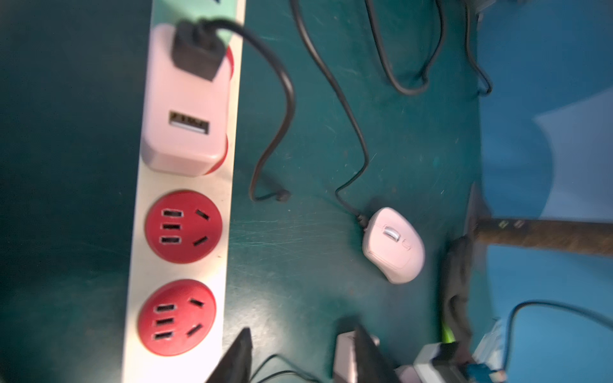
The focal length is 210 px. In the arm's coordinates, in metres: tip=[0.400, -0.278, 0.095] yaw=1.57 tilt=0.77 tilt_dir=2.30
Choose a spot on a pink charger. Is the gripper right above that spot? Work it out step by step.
Pink charger: pixel (186, 110)
Where the gripper would land: (238, 282)
Gap right in the picture ≈ -0.046 m
Gap up in the picture ≈ 0.081 m
Picture right, in the arm's axes = (cos(yaw), sin(yaw)) = (cos(1.57), sin(1.57)) = (0.001, 1.000)
Picture up, in the arm's axes = (-sin(yaw), cos(yaw)) = (-1.000, 0.001)
Move = gap right * picture right + gap up * picture up = -0.046 * (0.001, 1.000) + 0.081 * (-1.000, 0.001) = (-0.081, -0.046) m
Goal = tip + move = (0.400, -0.278) + (-0.081, -0.046) = (0.319, -0.324) m
Distance to move = sqrt((-0.081)^2 + (-0.046)^2) = 0.093 m
Lined up (within 0.02 m)? 0.093 >= 0.02, so no
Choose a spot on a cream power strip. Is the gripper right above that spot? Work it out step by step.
Cream power strip: pixel (186, 186)
Where the gripper would land: (238, 282)
Gap right in the picture ≈ -0.040 m
Gap up in the picture ≈ 0.061 m
Picture right, in the arm's axes = (cos(yaw), sin(yaw)) = (cos(1.57), sin(1.57)) = (0.001, 1.000)
Picture up, in the arm's axes = (-sin(yaw), cos(yaw)) = (-1.000, 0.001)
Move = gap right * picture right + gap up * picture up = -0.040 * (0.001, 1.000) + 0.061 * (-1.000, 0.001) = (-0.061, -0.040) m
Goal = tip + move = (0.400, -0.278) + (-0.061, -0.040) = (0.339, -0.318) m
Distance to move = sqrt((-0.061)^2 + (-0.040)^2) = 0.073 m
Lined up (within 0.02 m)? 0.073 >= 0.02, so no
